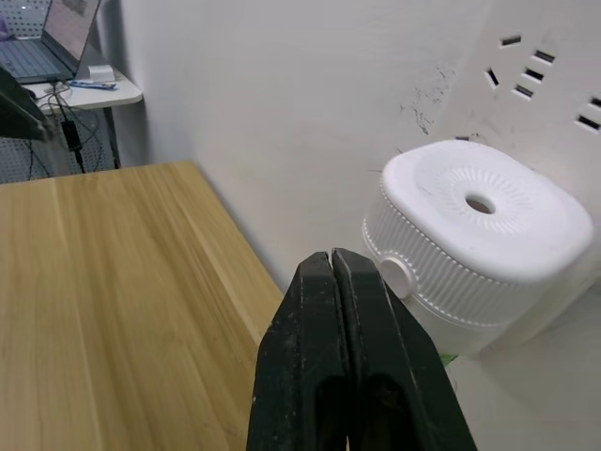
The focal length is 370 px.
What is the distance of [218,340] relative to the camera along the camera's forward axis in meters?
0.363

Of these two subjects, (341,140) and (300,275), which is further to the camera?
(341,140)

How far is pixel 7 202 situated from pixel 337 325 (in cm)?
56.8

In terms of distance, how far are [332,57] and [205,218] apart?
312mm

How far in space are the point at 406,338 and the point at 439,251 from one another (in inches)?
1.47

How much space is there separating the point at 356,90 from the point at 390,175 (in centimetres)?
15.4

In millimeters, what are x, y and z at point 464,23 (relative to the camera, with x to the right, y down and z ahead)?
(76, -93, 170)

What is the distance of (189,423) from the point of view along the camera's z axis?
0.983ft

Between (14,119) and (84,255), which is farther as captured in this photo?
(84,255)

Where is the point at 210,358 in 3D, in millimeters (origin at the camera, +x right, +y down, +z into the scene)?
(-86, 128, 347)

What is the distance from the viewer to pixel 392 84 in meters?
0.219

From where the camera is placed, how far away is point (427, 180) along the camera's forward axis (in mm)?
112

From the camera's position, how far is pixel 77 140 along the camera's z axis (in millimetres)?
808

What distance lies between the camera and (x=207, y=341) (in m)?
0.360

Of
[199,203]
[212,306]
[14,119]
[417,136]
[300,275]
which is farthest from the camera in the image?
[199,203]

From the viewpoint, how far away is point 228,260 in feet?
1.474

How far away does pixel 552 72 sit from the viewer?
0.403ft

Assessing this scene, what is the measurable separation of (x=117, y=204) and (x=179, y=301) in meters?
0.197

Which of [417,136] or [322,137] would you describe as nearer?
[417,136]

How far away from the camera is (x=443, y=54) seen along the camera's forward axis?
0.185m

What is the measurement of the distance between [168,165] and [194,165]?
4.1cm

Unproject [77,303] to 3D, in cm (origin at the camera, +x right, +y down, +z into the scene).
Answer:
(-22.9, 8.2, 37.1)

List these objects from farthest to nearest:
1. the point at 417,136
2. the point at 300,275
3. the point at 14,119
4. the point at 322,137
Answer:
the point at 322,137
the point at 417,136
the point at 14,119
the point at 300,275
